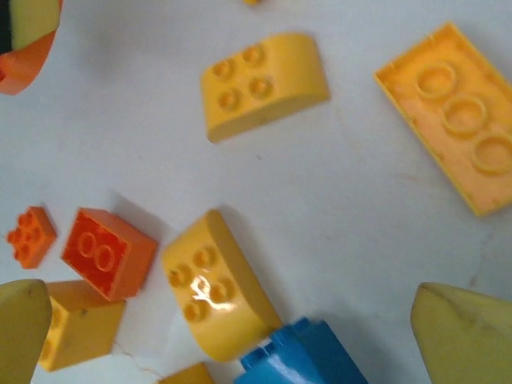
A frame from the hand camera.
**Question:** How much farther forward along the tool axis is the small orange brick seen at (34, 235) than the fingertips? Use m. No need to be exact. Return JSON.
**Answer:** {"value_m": 0.13}

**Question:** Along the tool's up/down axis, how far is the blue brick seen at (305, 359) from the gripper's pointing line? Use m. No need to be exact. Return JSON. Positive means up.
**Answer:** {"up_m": -0.04}

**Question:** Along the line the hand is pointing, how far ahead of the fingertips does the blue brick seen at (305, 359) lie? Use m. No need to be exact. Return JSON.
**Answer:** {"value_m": 0.01}

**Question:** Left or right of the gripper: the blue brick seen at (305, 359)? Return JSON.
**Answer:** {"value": "right"}

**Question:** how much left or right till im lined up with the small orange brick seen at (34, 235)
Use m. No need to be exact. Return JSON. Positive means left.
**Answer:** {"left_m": 0.13}

